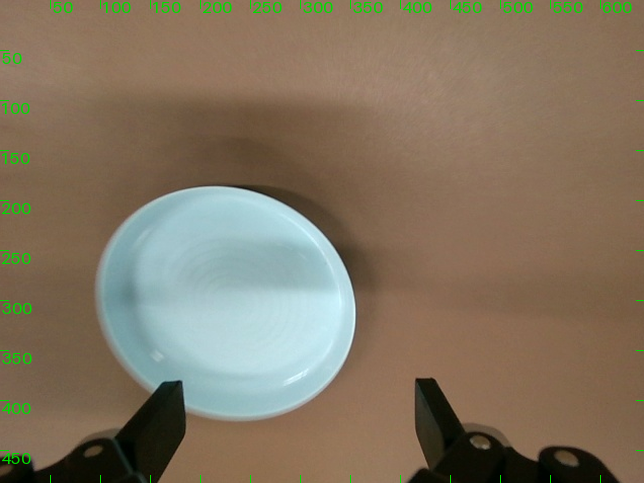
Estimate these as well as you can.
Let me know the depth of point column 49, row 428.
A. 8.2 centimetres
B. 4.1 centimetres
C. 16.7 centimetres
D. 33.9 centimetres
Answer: D. 33.9 centimetres
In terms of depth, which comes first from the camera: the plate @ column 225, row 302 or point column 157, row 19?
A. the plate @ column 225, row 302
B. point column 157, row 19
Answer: B. point column 157, row 19
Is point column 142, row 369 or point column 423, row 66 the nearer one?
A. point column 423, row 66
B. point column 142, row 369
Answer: A. point column 423, row 66
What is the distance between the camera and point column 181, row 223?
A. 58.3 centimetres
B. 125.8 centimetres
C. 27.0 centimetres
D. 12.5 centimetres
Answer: C. 27.0 centimetres
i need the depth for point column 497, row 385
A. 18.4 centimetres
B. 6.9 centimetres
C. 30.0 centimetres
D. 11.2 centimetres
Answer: C. 30.0 centimetres
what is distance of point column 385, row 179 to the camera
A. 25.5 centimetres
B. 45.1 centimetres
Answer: A. 25.5 centimetres
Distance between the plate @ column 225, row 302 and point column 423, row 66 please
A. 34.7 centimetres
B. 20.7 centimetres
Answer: B. 20.7 centimetres
